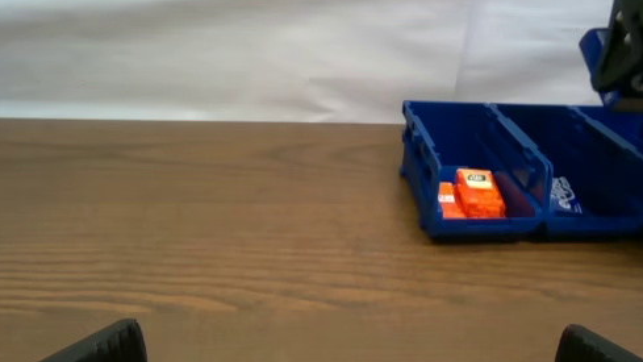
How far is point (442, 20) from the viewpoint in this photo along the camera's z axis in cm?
54.2

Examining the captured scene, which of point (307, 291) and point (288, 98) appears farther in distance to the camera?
point (288, 98)

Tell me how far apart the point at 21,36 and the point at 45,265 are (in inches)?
14.05

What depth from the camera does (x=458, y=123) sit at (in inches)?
19.13

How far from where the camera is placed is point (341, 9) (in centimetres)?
53.6

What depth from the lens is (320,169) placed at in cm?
50.0

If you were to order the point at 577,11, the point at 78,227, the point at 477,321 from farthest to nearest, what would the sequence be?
the point at 577,11 > the point at 78,227 > the point at 477,321

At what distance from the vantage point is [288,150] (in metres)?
0.538

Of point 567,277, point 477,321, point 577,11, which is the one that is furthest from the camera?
point 577,11

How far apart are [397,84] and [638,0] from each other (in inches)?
13.03

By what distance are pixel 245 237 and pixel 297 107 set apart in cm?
26.7

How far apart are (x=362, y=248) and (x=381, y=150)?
19.8cm

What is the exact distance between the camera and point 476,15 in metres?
0.541

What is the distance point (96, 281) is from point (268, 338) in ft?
0.493

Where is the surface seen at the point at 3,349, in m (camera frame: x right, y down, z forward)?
(-0.208, 0.110, 0.284)

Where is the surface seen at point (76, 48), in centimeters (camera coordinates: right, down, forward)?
(-31.3, -17.0, 56.3)

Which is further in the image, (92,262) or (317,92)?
(317,92)

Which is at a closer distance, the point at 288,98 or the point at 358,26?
the point at 358,26

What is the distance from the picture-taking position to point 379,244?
0.384 metres

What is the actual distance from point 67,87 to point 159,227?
12.45 inches

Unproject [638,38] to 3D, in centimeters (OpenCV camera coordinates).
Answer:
(22.3, -10.0, 28.9)

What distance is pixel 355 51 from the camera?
563 mm

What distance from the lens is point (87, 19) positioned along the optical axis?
0.546 m
